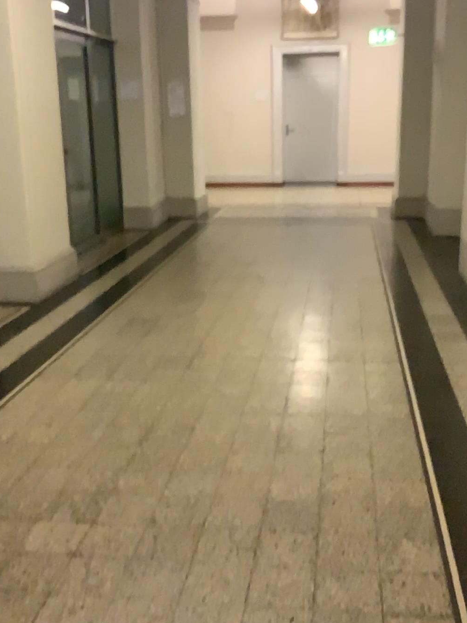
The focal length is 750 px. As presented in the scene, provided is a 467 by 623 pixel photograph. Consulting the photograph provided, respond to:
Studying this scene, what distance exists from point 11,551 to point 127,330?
8.08ft

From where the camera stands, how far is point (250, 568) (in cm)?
243

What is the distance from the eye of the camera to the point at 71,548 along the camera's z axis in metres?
2.57

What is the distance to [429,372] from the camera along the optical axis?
4072 millimetres

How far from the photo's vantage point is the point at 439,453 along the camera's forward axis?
3.17 metres

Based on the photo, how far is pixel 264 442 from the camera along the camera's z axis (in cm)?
331

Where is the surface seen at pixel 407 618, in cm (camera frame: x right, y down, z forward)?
(50, 87, 217)

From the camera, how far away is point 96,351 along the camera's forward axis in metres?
4.56

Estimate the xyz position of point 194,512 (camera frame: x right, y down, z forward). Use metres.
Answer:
(-0.14, 0.73, 2.77)

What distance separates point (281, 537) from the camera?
2.60 m

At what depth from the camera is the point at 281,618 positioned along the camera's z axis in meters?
2.19

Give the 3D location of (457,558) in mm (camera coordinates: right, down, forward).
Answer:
(717, 792, 2424)

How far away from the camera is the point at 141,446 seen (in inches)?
130

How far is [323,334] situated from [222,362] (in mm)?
776
